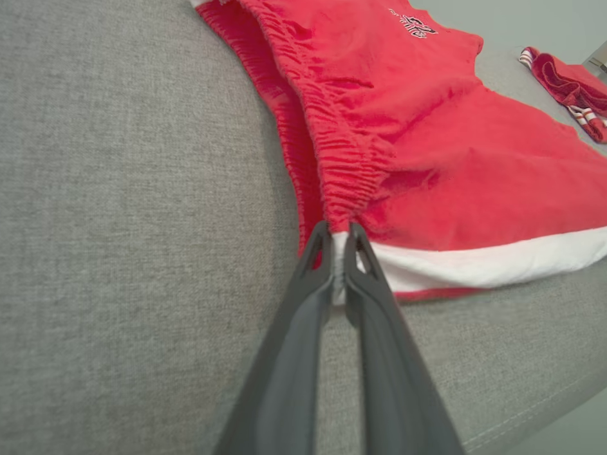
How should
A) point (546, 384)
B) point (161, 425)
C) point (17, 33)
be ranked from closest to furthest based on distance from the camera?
point (161, 425) → point (17, 33) → point (546, 384)

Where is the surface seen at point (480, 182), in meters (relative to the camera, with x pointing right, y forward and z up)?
(0.098, 0.166, 0.025)

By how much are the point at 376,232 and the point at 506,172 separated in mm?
99

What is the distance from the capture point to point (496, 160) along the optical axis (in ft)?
0.564

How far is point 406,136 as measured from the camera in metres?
0.176

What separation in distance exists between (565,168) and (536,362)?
0.395 feet

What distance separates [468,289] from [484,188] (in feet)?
0.183

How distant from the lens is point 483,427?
142 mm

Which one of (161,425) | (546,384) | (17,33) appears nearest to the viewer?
(161,425)

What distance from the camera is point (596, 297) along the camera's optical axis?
206 millimetres

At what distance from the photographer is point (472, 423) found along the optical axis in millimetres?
139

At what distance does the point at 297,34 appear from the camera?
172 mm

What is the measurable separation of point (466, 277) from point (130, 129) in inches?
6.28

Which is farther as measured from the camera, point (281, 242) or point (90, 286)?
point (281, 242)

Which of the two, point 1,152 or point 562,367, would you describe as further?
point 562,367

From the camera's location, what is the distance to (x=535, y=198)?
16.9 centimetres

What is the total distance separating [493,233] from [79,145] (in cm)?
18.8

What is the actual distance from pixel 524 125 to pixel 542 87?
0.223 m

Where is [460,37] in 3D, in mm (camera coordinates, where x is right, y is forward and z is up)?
(163, 304, 198)

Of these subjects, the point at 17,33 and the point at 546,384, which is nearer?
the point at 17,33

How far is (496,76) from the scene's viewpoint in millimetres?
320

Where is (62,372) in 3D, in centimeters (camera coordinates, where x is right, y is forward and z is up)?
(-6.8, 9.1, -4.1)

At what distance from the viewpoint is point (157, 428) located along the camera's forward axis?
9.6 cm
